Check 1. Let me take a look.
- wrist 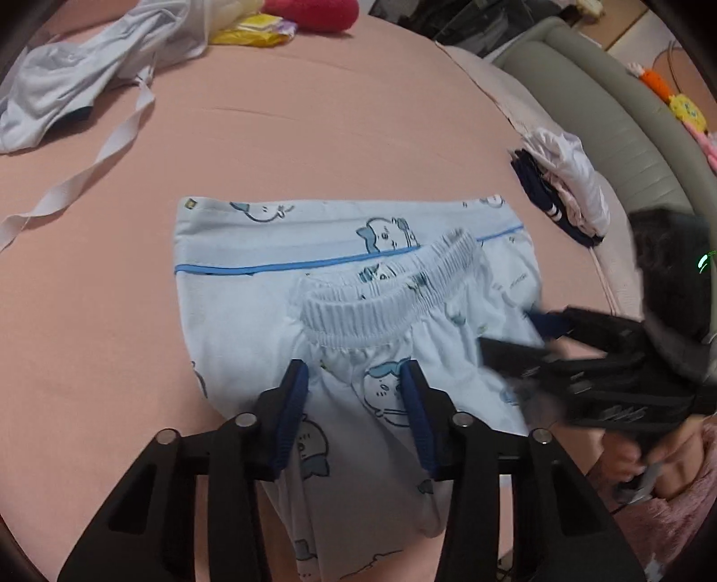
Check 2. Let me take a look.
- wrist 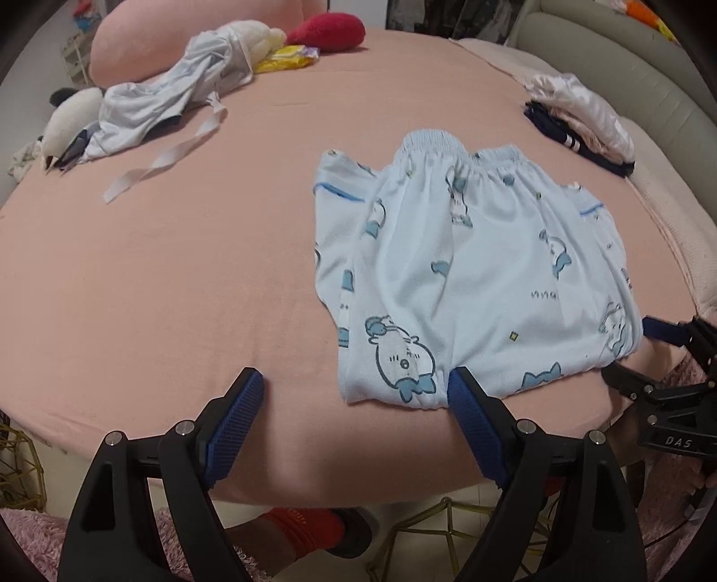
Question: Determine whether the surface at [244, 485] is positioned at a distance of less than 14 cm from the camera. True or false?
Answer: true

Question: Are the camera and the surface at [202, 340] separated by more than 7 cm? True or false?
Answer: true

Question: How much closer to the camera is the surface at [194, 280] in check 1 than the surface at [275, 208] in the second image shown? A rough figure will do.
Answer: 6 cm

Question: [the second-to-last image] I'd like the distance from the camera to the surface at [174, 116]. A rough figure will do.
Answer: 14 cm

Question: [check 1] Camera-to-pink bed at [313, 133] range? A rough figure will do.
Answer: 19 cm

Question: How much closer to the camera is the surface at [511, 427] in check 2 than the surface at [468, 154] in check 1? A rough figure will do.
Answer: 22 cm

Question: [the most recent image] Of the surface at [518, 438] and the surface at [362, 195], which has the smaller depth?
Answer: the surface at [518, 438]

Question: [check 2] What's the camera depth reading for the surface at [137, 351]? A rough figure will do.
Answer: 12 cm

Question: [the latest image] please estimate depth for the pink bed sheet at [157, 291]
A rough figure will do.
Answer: 14 cm

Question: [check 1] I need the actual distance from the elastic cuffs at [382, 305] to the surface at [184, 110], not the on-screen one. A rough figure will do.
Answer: 21 cm

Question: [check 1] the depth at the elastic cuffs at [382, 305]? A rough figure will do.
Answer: 13 cm

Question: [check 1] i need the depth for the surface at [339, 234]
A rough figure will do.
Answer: 15 cm

